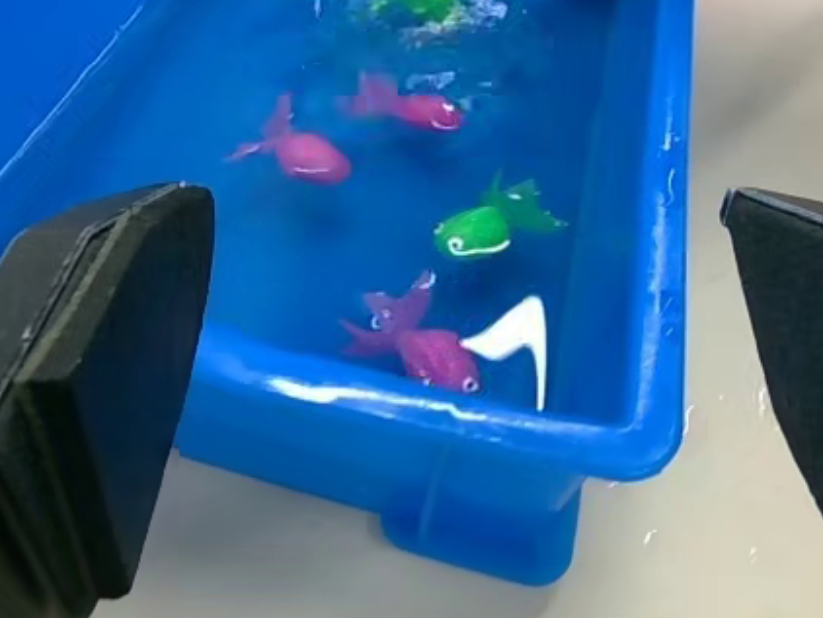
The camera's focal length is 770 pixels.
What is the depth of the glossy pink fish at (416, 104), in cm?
25.7
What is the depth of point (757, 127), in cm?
30.2
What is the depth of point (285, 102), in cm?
25.6
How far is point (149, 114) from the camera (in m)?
0.252
